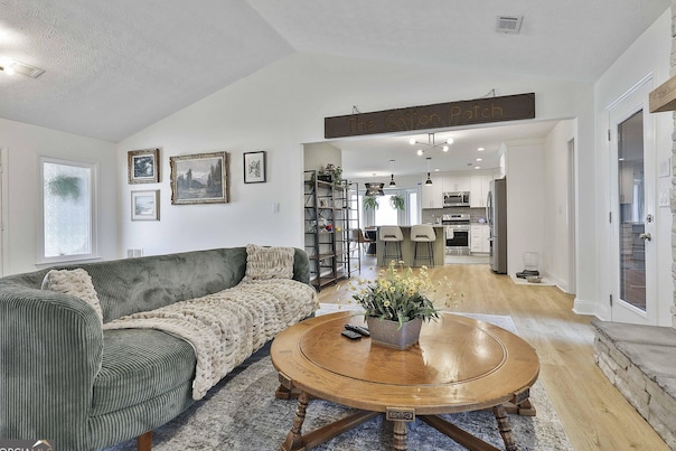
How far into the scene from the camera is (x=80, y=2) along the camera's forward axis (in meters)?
2.97

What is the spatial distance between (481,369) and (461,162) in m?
7.87

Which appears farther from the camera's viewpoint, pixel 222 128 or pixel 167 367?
pixel 222 128

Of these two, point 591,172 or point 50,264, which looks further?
point 50,264

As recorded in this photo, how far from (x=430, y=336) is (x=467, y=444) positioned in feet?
1.60

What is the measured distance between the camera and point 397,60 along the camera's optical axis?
12.8 ft

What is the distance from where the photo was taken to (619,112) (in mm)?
2956

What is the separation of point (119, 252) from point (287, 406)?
16.4 ft

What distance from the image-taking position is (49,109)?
4246 millimetres

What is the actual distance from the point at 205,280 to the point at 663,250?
3391 mm

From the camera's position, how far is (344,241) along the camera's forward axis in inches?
259

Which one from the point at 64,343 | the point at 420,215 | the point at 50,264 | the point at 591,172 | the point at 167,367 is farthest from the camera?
the point at 420,215

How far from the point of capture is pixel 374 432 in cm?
162

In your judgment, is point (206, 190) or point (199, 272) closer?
point (199, 272)

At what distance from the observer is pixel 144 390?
1.48 metres

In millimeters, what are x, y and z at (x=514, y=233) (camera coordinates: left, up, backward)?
(-3104, -137, -5989)

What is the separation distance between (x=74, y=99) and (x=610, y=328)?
5.79m

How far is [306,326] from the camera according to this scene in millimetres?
1980

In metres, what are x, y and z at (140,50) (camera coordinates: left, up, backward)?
(2.12, 1.88, -3.69)

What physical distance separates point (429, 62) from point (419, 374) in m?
3.45

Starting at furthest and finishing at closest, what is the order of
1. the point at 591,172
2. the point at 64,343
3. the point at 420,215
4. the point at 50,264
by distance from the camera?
1. the point at 420,215
2. the point at 50,264
3. the point at 591,172
4. the point at 64,343

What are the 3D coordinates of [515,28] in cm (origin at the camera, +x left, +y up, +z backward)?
(-141, 157, -270)

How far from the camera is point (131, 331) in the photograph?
1814mm
